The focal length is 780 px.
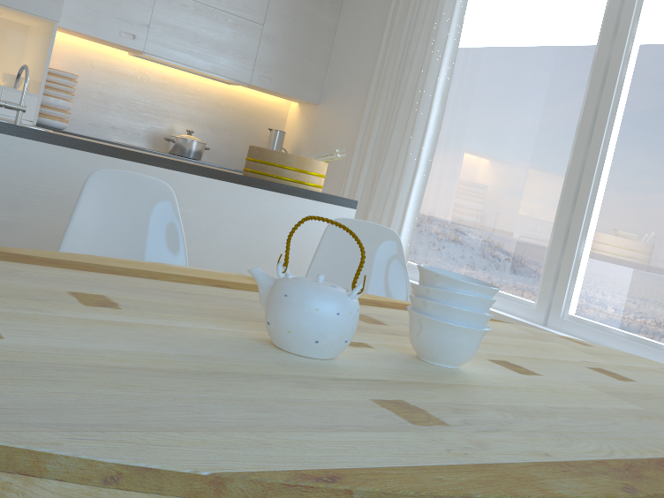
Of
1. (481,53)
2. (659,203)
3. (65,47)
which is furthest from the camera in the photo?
(65,47)

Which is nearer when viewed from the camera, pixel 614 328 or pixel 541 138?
pixel 614 328

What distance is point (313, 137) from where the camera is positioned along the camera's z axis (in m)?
5.70

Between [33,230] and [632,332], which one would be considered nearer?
[33,230]

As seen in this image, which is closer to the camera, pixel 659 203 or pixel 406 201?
pixel 659 203

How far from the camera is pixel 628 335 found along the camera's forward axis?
12.0 ft

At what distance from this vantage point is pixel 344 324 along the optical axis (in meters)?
1.19

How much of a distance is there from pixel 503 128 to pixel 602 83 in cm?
64

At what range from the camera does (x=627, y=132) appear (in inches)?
149

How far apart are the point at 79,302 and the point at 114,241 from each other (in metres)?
0.98

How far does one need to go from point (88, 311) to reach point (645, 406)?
99cm

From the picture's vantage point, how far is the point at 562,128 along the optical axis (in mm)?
4085

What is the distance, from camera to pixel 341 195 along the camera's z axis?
523 cm

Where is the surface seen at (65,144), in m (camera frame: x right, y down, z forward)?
(-0.95, -0.37, 2.73)

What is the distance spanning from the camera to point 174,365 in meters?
0.98

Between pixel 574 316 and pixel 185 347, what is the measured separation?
3.12m

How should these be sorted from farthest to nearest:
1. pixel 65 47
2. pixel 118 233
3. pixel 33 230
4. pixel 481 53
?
pixel 65 47 → pixel 481 53 → pixel 33 230 → pixel 118 233

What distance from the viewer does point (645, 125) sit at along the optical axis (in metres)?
3.71

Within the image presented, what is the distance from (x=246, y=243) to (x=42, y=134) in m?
0.95

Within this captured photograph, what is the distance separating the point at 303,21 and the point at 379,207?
1.59 m

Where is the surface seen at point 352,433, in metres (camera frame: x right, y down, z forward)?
(0.02, 0.20, 0.88)

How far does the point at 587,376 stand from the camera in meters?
1.63

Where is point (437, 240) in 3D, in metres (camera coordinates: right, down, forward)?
(0.63, -0.05, 4.70)
